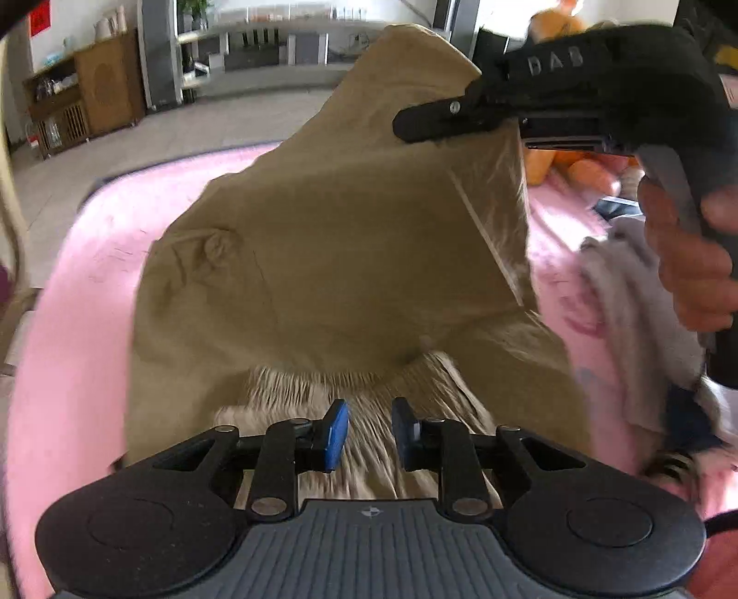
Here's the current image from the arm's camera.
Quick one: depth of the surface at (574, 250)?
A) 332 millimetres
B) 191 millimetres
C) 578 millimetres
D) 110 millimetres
A

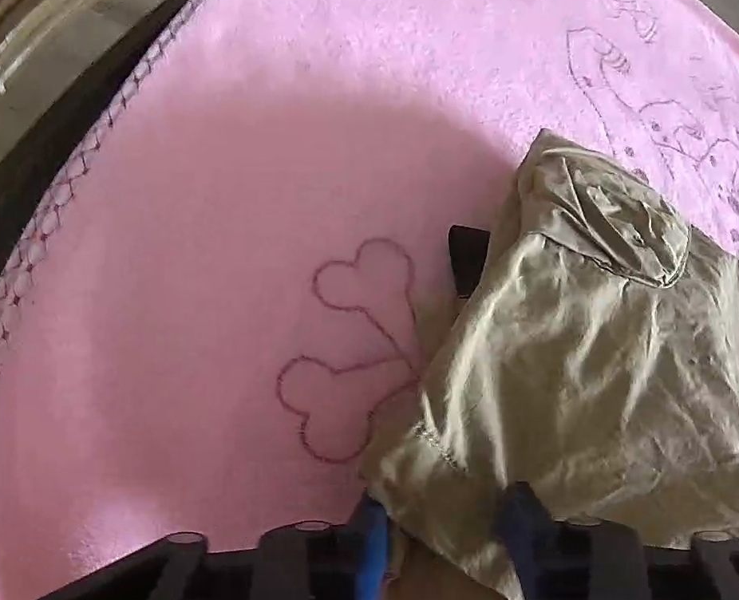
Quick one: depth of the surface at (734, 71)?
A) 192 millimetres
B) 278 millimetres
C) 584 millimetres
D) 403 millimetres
D

